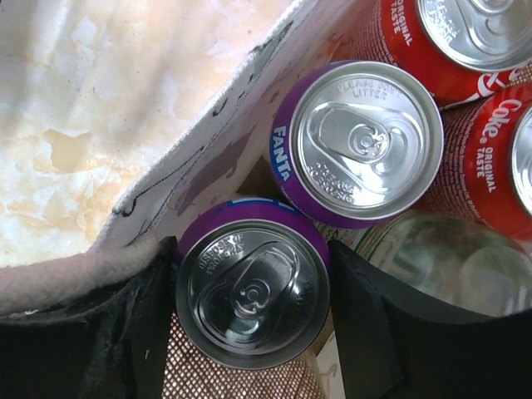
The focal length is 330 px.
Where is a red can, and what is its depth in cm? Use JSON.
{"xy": [464, 49], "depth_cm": 10.9}
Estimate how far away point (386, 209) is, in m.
0.116
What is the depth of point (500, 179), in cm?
11.5
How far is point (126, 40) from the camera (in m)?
0.216
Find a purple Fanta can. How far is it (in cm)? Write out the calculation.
Pixel: (357, 140)
Endpoints: (270, 145), (442, 145)
Size in pixels = 442 - 270 = 172 px
True size ≈ 6.2 cm
Distance = focal length · true size / size in pixels = 330 · 6.2 / 172 = 11.9 cm
